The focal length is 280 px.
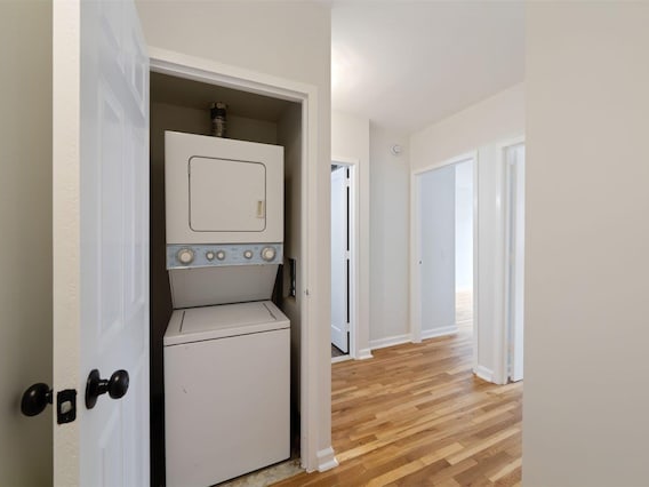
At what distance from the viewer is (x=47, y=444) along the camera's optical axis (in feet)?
2.31

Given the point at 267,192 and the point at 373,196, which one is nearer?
the point at 267,192

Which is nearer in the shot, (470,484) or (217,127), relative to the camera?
(470,484)

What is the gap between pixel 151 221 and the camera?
208 cm

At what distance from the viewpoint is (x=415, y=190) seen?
11.2 feet

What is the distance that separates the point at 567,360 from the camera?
934 millimetres

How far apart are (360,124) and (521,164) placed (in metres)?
1.60

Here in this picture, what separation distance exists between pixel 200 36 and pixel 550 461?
7.47ft

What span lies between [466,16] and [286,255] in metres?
1.89

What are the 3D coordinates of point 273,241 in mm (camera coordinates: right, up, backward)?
(-305, 10, -1702)

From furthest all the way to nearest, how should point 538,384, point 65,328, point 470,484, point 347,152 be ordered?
point 347,152 > point 470,484 > point 538,384 > point 65,328

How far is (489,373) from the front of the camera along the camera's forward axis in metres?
2.55

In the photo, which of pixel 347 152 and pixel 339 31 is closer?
pixel 339 31

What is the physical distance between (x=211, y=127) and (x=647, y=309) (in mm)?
2327

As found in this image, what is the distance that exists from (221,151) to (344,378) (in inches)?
86.7

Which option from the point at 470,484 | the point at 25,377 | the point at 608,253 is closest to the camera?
the point at 25,377

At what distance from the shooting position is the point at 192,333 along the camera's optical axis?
4.55 ft

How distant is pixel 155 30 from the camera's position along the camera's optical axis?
4.16 ft

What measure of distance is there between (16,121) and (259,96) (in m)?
1.46

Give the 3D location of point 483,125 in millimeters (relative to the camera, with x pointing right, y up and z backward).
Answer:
(1518, 1121, -2605)

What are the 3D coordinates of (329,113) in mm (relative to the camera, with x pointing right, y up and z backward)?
(33, 739, -1590)

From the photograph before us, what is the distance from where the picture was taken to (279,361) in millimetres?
1546

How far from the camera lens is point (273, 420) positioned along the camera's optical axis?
5.05 ft
